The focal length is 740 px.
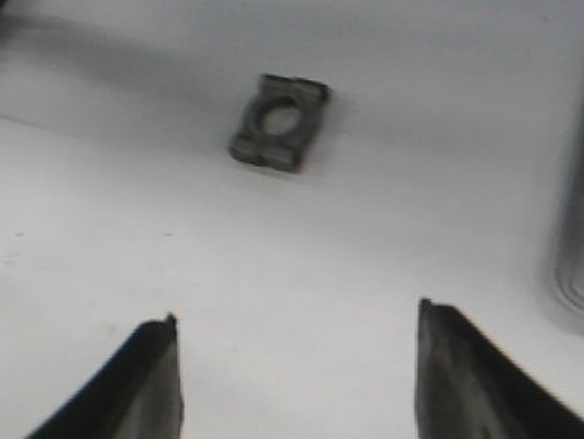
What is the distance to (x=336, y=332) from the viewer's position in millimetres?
336

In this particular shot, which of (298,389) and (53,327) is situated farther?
(53,327)

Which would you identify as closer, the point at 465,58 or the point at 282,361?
the point at 282,361

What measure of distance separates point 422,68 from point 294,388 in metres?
0.175

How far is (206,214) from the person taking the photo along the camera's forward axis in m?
0.383

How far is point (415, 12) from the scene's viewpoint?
15.75 inches

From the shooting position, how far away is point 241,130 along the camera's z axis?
387 millimetres

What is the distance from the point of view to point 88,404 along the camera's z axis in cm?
8.9

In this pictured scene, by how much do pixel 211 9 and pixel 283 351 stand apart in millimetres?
219

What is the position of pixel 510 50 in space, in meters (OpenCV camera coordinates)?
(0.111, -0.086, 0.373)

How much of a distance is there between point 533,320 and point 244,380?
12.7 cm

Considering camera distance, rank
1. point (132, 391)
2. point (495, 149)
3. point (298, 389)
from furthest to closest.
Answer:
point (495, 149)
point (298, 389)
point (132, 391)

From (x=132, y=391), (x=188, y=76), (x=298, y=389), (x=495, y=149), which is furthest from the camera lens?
(x=188, y=76)

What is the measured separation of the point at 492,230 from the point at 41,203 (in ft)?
0.800

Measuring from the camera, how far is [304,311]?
1.131 ft

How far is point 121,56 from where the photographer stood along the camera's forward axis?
447 mm

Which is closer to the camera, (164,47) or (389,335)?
(389,335)

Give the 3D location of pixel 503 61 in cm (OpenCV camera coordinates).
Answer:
(10.7, -8.0, 37.2)

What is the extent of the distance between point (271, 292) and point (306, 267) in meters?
0.020

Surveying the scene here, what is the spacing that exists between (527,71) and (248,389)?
20.3 centimetres

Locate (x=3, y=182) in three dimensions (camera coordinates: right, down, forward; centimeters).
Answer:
(-16.6, -2.2, 43.0)

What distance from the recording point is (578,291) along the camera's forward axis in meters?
0.312

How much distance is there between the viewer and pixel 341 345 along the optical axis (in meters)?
0.333
